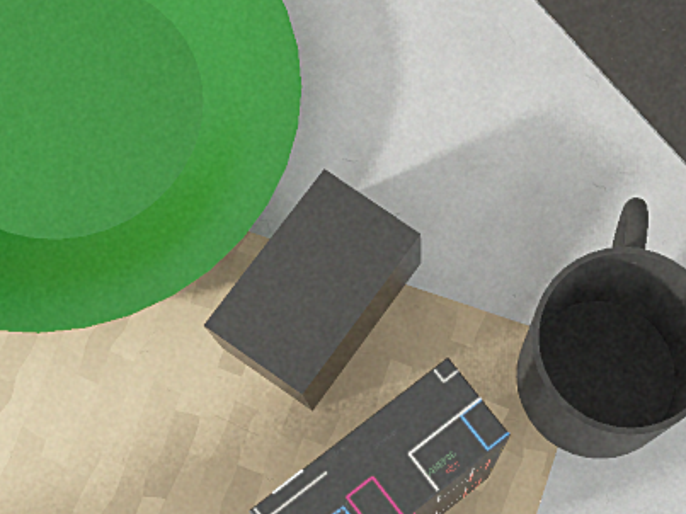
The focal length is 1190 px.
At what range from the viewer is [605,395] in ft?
1.958

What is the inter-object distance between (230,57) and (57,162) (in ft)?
0.349

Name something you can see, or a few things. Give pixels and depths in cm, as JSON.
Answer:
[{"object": "mug", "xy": [618, 348], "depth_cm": 60.3}, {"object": "box", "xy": [383, 482], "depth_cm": 43.1}]

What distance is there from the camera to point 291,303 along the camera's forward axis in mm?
572

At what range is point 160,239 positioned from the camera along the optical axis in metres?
0.628

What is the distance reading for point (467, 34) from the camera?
66.1cm

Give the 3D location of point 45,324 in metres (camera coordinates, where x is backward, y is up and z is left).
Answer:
(-0.606, -0.033, 0.145)

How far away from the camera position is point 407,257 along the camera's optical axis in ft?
1.918

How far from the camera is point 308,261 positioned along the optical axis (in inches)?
22.71

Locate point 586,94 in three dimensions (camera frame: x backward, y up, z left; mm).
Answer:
(-647, 89, -133)

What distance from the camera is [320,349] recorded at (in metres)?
0.565

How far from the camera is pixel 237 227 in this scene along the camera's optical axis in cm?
61.5
